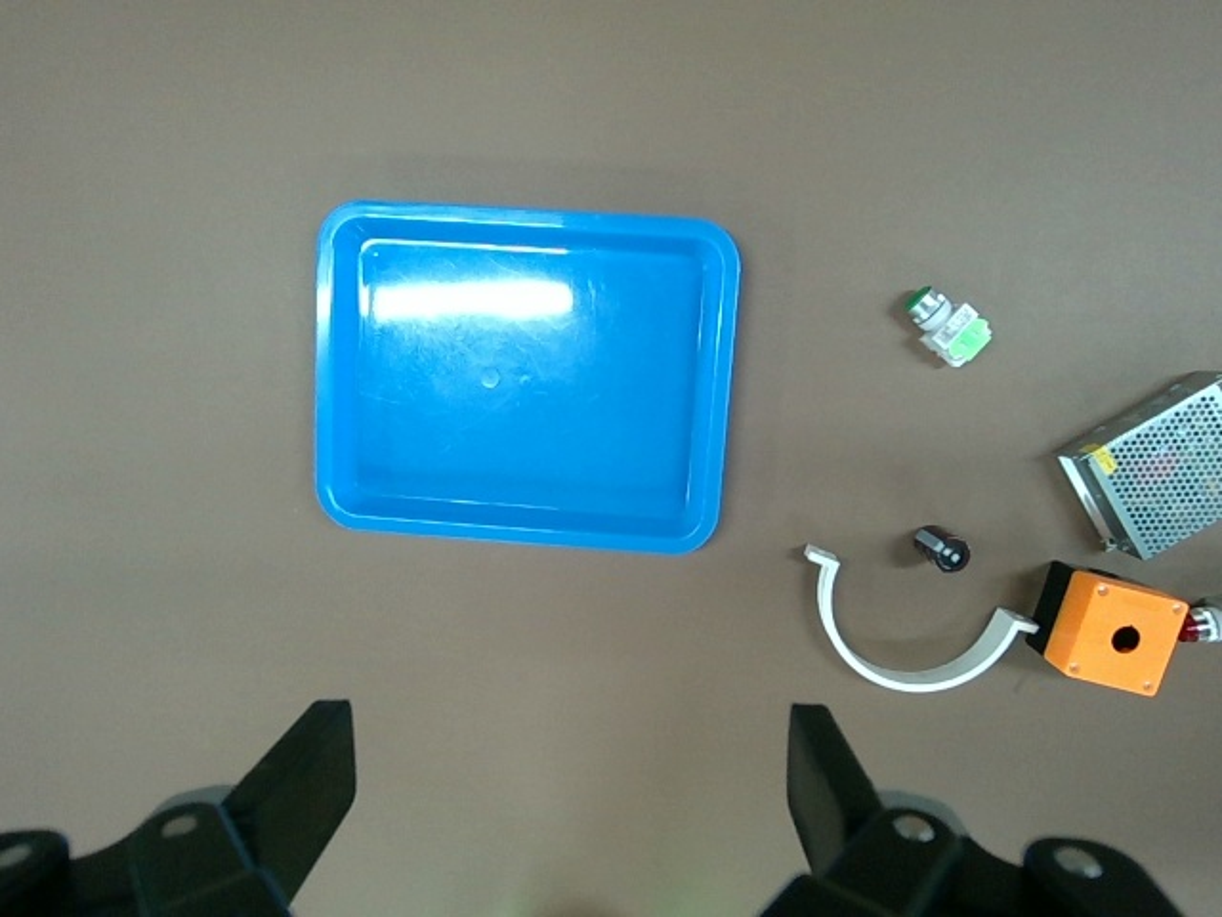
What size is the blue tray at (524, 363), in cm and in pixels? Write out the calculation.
True size ≈ 32.9 cm
Edges: (318, 360), (728, 389)
Size in pixels = √((728 − 318)² + (389 − 360)²) = 411 px
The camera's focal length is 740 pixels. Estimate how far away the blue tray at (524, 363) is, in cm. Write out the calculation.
Depth = focal length × true size / size in pixels = 740 × 32.9 / 411 = 59.2 cm
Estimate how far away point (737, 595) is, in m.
0.635
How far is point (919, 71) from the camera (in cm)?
56.7
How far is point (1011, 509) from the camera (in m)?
0.613
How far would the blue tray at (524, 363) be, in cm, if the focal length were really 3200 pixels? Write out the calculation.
Depth = focal length × true size / size in pixels = 3200 × 32.9 / 411 = 256.2 cm
